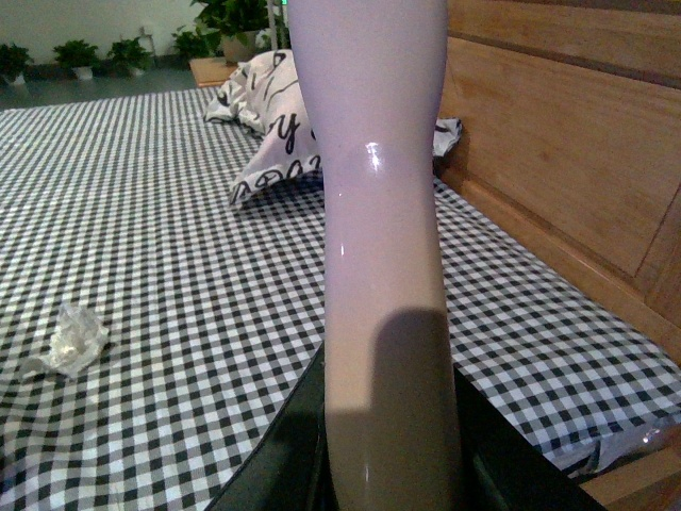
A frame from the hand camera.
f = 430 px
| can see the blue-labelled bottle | No. |
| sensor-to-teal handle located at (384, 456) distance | No teal handle visible. |
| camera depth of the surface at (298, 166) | 728mm. |
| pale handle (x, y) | (372, 213) |
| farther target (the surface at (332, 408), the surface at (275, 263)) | The surface at (275, 263). |
